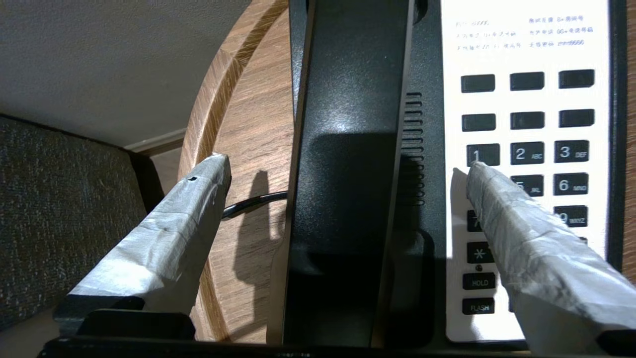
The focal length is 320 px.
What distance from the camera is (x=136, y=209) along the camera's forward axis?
25.50 inches

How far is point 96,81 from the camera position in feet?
1.41

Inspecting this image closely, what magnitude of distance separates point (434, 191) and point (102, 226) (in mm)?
554

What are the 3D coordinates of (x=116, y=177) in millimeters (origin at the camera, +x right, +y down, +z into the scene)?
(-384, -10, 613)

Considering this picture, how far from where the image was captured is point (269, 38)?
0.22 meters

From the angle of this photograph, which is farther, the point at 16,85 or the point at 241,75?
the point at 16,85

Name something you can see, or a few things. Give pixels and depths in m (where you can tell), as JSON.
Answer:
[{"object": "handset", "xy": [348, 174]}, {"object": "keys", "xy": [528, 153], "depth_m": 0.164}]

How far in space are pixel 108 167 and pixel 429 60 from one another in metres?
0.62

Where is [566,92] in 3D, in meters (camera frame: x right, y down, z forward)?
(0.126, -0.046, 0.161)

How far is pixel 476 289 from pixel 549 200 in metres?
0.06

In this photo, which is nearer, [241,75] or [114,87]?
[241,75]

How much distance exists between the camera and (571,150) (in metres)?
0.16

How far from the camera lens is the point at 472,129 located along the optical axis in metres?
0.17

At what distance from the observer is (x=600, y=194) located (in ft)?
0.51

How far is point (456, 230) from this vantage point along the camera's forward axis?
16.4 cm

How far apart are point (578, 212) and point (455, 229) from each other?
0.201 ft

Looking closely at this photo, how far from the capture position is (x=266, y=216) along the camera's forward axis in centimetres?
20.9

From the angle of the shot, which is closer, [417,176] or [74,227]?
[417,176]
